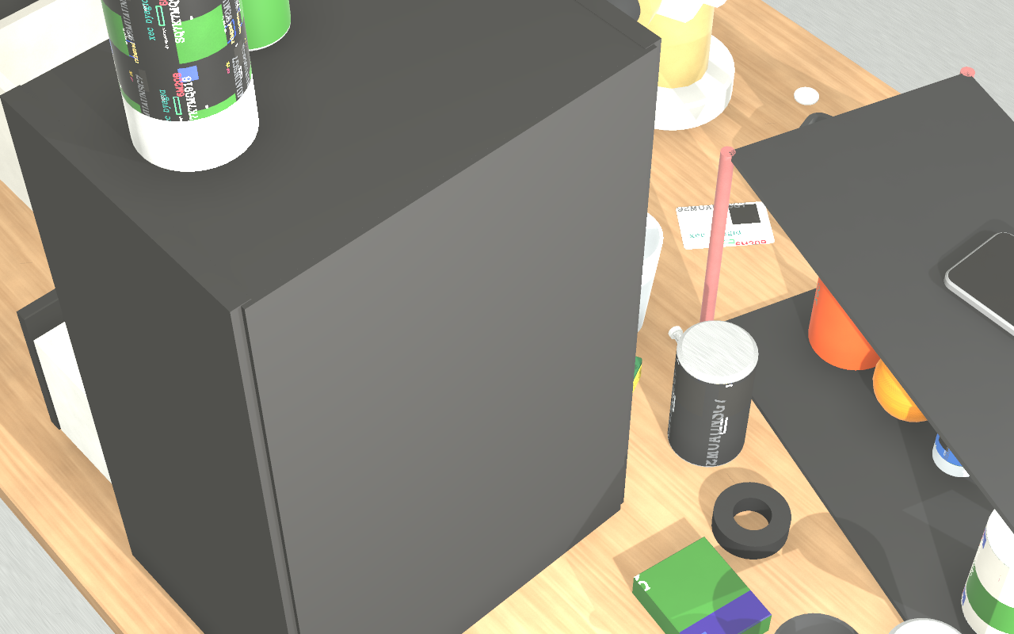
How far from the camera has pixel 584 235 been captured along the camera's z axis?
1.20m

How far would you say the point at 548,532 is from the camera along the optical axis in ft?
4.73

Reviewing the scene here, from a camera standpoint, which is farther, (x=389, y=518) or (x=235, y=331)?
(x=389, y=518)

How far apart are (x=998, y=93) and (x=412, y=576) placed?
2092 mm

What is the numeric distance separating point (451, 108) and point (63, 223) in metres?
0.26

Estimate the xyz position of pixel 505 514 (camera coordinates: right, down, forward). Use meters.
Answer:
(-0.001, 0.148, 1.367)

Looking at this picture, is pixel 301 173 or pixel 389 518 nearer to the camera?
pixel 301 173

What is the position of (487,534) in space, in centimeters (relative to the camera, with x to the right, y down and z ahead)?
(-1.5, 16.3, 136.6)

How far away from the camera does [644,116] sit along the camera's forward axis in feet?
3.83

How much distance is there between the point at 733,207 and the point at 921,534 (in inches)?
15.58

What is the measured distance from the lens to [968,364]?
132.4 centimetres

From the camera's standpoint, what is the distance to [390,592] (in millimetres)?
1310

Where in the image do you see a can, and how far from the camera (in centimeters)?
[711,392], 146.1 centimeters

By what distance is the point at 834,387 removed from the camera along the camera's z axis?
1591mm

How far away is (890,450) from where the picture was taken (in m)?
1.55

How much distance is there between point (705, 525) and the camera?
1505 mm

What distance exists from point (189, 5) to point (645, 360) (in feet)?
2.43

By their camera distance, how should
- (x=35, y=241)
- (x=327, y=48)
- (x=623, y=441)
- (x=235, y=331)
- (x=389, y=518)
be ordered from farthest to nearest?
(x=35, y=241) → (x=623, y=441) → (x=389, y=518) → (x=327, y=48) → (x=235, y=331)
